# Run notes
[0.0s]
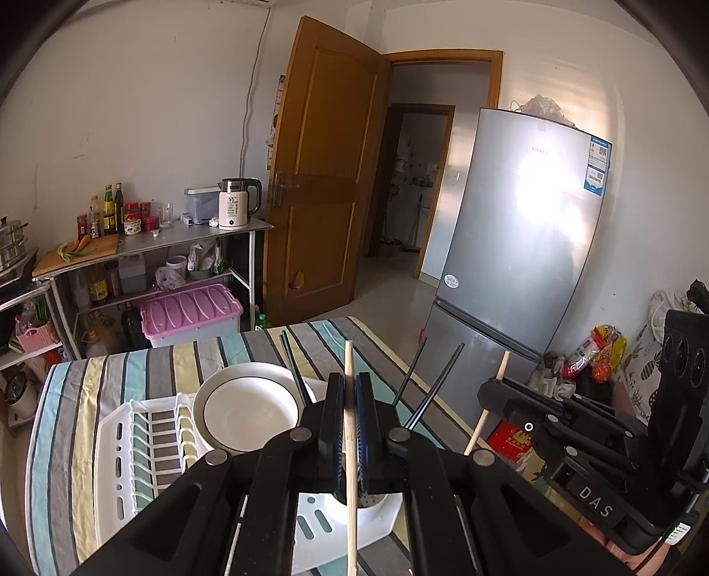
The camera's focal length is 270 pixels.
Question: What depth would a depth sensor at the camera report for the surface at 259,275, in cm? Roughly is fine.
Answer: 152 centimeters

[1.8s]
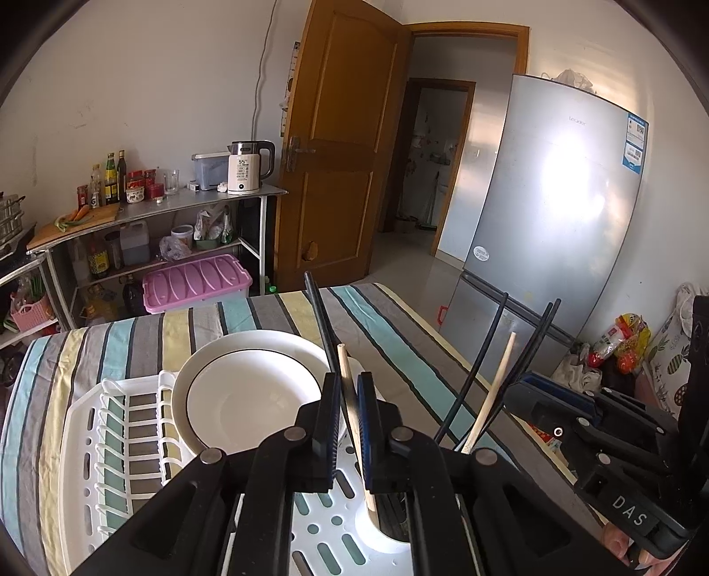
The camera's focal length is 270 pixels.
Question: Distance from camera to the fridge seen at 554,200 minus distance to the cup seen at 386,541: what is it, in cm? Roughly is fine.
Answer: 45 centimeters

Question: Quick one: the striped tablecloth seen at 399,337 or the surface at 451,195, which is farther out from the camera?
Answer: the surface at 451,195

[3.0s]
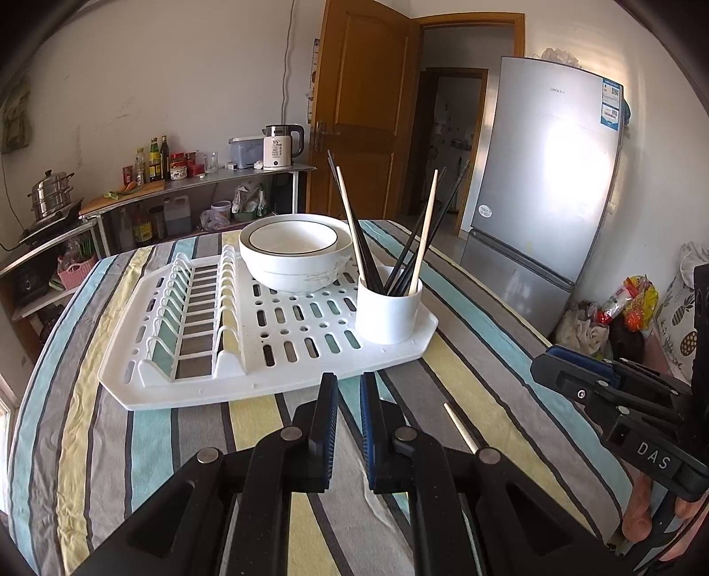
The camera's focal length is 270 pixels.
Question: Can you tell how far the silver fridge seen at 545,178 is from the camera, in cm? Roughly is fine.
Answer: 66 centimeters

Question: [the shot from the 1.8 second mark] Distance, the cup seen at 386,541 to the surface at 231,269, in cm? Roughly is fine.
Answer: 135 centimeters

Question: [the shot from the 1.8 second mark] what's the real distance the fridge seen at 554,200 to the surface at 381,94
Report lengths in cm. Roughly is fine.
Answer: 124 centimeters

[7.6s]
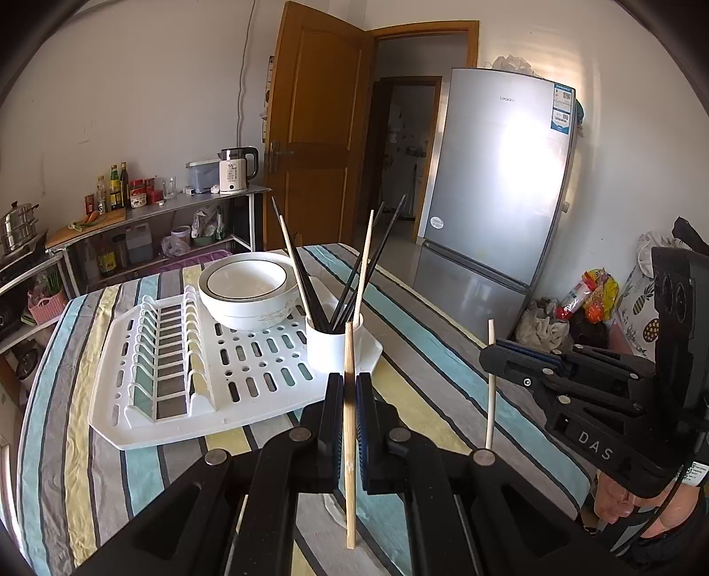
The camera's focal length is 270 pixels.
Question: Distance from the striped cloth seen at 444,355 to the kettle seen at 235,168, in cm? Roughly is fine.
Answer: 126 centimeters

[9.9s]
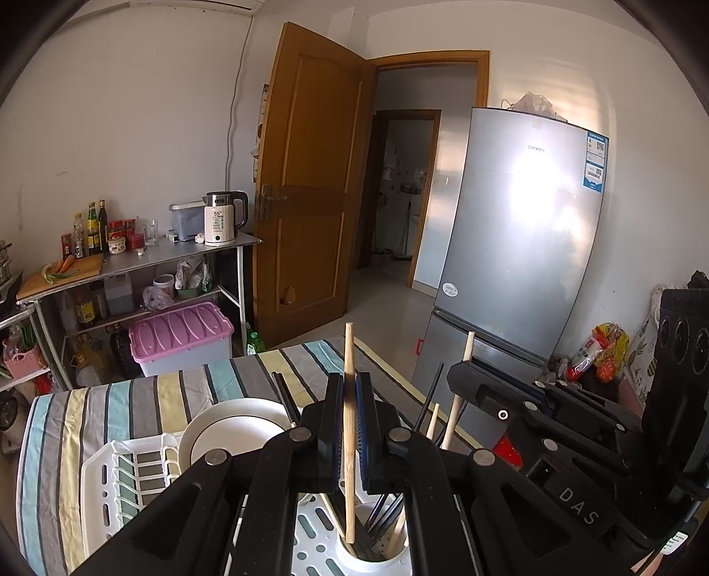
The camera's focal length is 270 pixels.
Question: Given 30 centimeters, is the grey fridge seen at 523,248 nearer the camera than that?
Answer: no

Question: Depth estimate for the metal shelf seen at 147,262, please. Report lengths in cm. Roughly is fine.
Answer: 86 centimeters

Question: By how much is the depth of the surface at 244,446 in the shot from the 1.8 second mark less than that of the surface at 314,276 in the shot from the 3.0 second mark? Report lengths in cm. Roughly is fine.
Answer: 12 centimeters

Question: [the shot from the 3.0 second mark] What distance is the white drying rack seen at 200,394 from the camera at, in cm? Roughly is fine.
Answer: 21 centimeters

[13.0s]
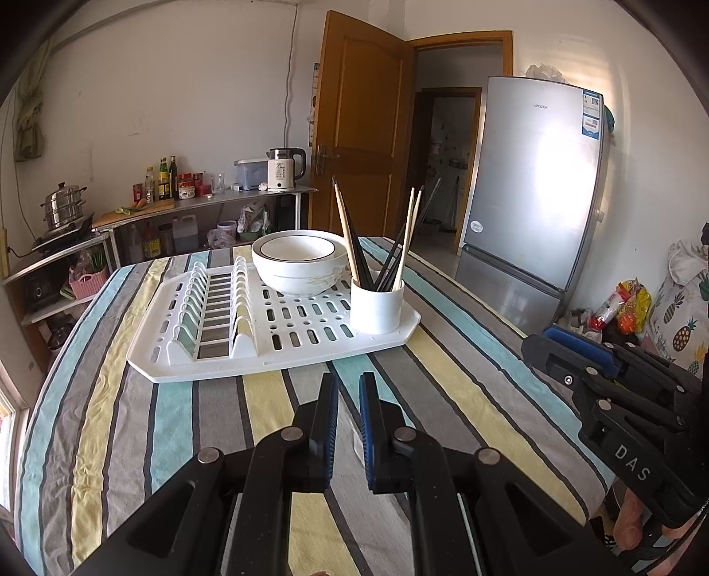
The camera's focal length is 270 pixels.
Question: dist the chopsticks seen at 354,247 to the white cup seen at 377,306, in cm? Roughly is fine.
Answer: 9 centimeters

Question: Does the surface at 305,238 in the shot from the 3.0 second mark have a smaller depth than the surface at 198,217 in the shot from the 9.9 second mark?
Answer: yes

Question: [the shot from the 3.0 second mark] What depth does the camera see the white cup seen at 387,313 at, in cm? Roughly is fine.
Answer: 27 centimeters

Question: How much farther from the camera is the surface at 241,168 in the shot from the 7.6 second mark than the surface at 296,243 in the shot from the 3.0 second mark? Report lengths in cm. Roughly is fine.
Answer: 76 centimeters

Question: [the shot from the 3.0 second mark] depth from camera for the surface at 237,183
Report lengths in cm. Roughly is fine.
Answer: 142 centimeters

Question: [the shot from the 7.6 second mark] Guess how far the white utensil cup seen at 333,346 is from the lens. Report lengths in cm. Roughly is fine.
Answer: 30 centimeters

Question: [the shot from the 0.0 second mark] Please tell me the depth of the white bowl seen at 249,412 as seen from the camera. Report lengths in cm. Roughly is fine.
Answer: 32 centimeters

